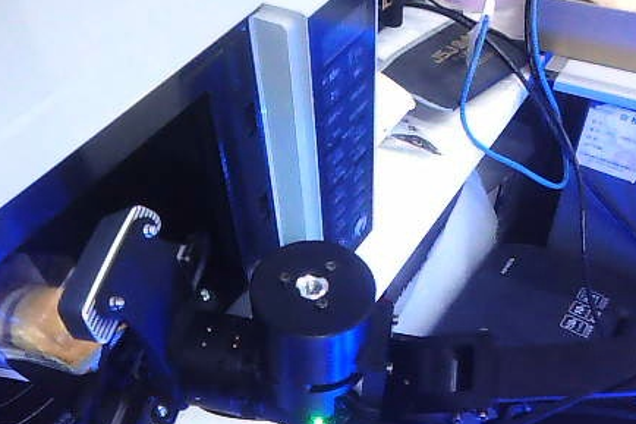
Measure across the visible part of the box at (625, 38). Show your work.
Actual size: about 5.7 cm
Edge pixels: (618, 66), (633, 12)
Size in the image = sqrt((633 - 618)^2 + (66 - 12)^2) = 56 px
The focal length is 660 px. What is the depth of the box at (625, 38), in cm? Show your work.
Depth = focal length * actual size / size in the image = 660 * 5.7 / 56 = 67.2 cm
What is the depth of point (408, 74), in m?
0.694
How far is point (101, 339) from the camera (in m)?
0.318
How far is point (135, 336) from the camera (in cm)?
35.7
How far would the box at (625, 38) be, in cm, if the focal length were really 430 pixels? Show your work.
Depth = focal length * actual size / size in the image = 430 * 5.7 / 56 = 43.8 cm
